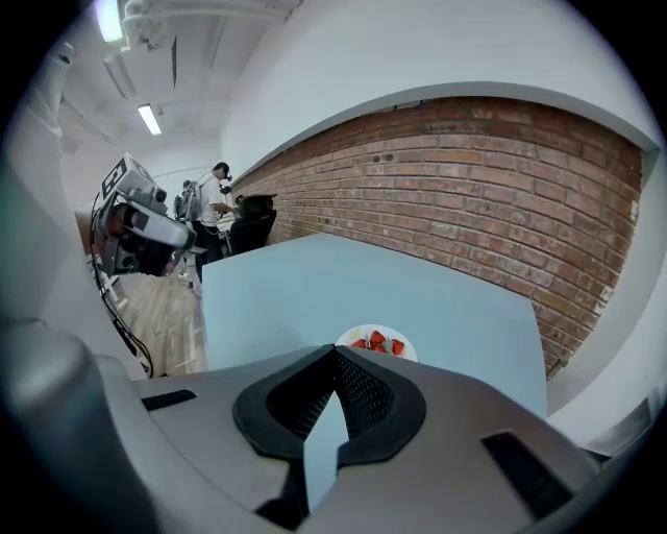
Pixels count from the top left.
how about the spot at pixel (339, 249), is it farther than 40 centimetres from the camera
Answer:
Yep.
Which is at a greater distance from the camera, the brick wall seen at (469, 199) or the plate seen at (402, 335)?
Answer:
The brick wall sits farther back.
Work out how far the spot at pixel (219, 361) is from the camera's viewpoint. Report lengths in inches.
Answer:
The spot at pixel (219, 361) sits about 9.6 inches away.
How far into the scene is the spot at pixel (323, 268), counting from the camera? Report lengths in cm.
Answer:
Roughly 59.8 centimetres.
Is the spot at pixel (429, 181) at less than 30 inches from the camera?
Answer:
Yep.
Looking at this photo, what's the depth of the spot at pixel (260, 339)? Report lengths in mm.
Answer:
305 millimetres.
